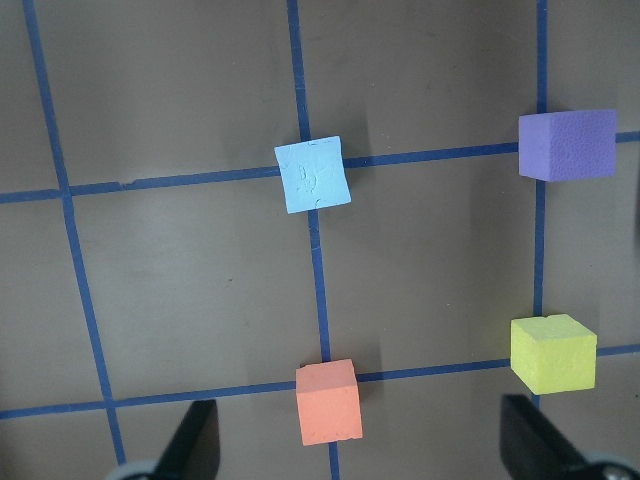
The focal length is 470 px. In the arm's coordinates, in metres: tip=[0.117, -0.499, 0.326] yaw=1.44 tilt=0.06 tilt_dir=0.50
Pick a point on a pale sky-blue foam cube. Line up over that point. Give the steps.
Pale sky-blue foam cube: pixel (312, 170)
Going straight down, the gripper lands at: (322, 245)
Error right in the image ≈ -0.009 m
Error up in the image ≈ 0.078 m
Image right, in the arm's axes = (cos(yaw), sin(yaw)) = (cos(1.44), sin(1.44)) = (0.130, 0.991)
Image up, in the arm's axes = (-sin(yaw), cos(yaw)) = (-0.991, 0.130)
Move = error right * image right + error up * image up = -0.009 * (0.130, 0.991) + 0.078 * (-0.991, 0.130) = (-0.078, 0.001) m
New position = tip + move = (0.117, -0.499) + (-0.078, 0.001) = (0.039, -0.498) m
Length of the move = sqrt((-0.078)^2 + 0.001^2) = 0.078 m
Lined up to begin with (within 0.02 m)? 0.078 >= 0.02, so no
